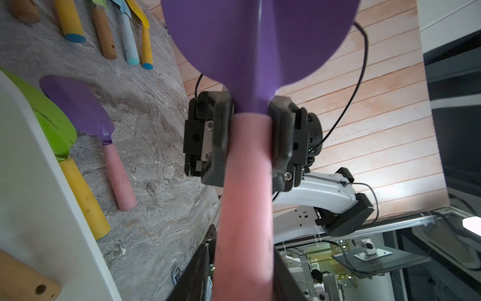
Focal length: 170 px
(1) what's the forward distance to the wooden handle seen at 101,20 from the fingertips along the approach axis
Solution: About 30.6 cm.
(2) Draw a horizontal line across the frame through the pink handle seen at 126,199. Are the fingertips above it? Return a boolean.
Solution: False.
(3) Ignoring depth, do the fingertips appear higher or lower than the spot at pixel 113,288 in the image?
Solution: Higher.
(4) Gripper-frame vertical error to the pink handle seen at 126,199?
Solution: Down: 9.0 cm.
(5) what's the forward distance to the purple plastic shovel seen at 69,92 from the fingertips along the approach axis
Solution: About 17.5 cm.
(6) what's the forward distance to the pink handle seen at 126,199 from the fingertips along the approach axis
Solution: About 14.4 cm.
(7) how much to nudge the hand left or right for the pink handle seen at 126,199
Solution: Left: 17.3 cm.
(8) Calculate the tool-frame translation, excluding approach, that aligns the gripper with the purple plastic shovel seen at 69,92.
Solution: Left: 22.5 cm, then up: 5.5 cm.
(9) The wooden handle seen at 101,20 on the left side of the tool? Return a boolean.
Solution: True
